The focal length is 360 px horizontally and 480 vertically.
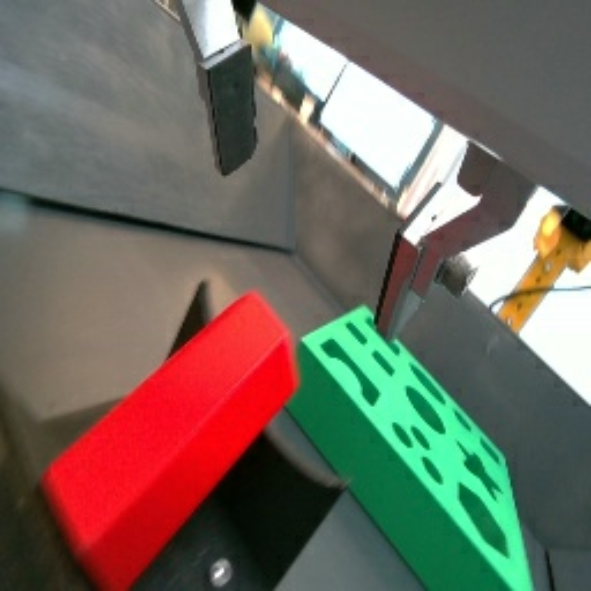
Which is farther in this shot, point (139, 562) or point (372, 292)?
point (372, 292)

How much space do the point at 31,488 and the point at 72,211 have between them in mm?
248

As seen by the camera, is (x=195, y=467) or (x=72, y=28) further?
(x=72, y=28)

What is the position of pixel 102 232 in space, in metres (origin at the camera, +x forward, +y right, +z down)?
(0.333, -0.173, -0.044)

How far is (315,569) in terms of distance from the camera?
0.757 feet

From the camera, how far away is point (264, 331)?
0.17 m

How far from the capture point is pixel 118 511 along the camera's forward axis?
0.409 ft

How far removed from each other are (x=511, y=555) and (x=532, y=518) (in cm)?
25.2

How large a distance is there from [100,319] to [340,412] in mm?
196

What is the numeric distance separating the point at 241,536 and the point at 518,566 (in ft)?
0.77

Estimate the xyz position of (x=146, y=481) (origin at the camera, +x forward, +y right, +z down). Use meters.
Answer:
(0.131, -0.052, 0.051)

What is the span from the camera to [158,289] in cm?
32.6

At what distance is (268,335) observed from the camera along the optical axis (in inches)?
6.64

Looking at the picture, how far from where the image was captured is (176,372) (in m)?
0.15

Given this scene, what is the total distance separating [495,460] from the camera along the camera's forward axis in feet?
1.44

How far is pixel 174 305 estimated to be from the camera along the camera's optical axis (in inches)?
12.81

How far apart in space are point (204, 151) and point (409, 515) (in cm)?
39.1

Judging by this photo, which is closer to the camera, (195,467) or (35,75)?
(195,467)

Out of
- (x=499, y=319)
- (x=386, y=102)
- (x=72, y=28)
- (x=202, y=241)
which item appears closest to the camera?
(x=72, y=28)

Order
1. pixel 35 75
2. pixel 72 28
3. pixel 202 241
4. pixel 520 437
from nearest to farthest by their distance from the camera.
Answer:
pixel 35 75
pixel 72 28
pixel 202 241
pixel 520 437

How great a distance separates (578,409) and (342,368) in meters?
0.37

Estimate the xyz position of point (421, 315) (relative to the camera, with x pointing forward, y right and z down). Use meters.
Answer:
(0.570, 0.210, 0.023)

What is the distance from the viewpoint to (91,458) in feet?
0.43
